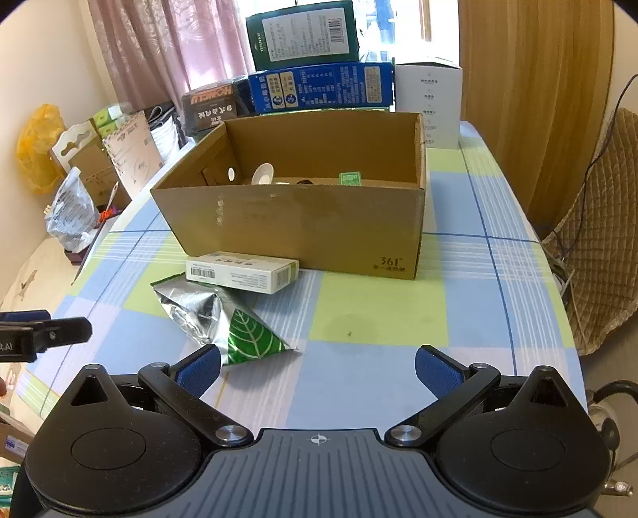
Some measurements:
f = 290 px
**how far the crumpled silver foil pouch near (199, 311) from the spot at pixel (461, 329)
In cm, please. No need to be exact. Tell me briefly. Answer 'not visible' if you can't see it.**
I'd say 28 centimetres.

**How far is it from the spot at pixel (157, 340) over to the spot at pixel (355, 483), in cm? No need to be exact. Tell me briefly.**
Approximately 36 centimetres.

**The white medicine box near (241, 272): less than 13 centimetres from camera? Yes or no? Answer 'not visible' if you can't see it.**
no

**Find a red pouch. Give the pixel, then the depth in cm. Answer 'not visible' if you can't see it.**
not visible

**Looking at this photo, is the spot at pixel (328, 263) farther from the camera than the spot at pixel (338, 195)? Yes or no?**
yes

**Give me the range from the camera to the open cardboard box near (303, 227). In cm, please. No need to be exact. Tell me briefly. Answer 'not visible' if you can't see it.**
The open cardboard box near (303, 227) sits about 32 centimetres away.

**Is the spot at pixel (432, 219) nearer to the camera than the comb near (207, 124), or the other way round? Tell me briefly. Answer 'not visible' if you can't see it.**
not visible

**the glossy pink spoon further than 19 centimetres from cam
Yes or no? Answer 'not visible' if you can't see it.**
not visible

